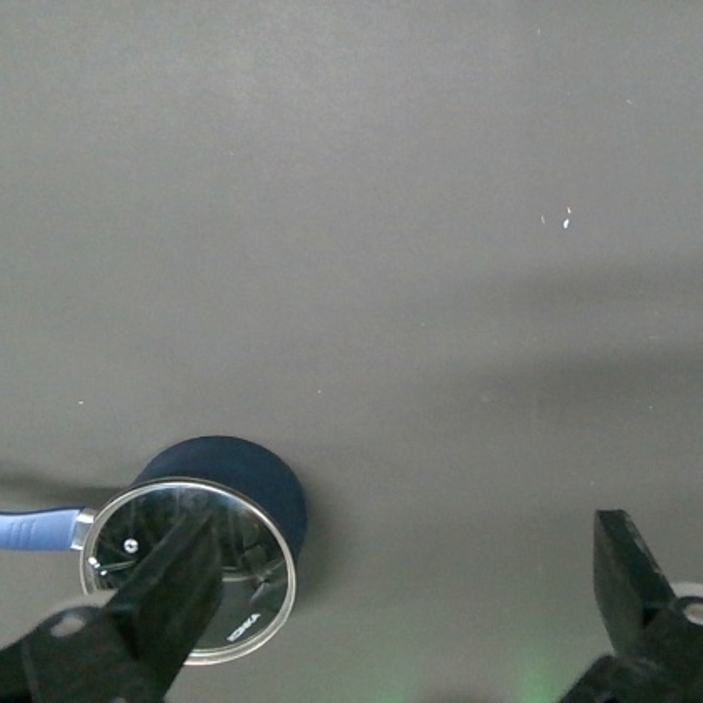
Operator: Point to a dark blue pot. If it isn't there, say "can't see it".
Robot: (235,470)
